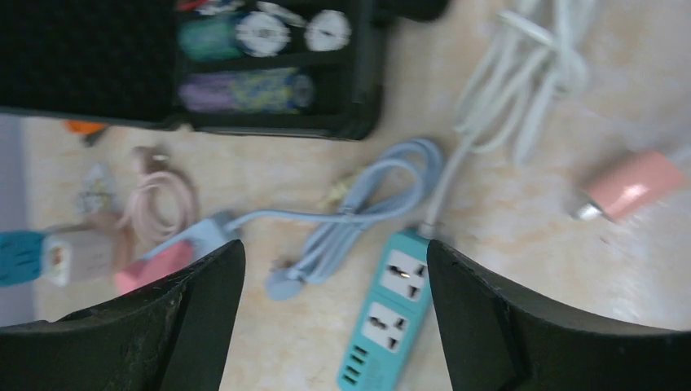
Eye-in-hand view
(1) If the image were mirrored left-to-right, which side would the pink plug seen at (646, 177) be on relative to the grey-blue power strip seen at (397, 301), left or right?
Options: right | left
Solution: left
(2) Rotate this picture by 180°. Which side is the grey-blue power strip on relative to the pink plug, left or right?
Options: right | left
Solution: right
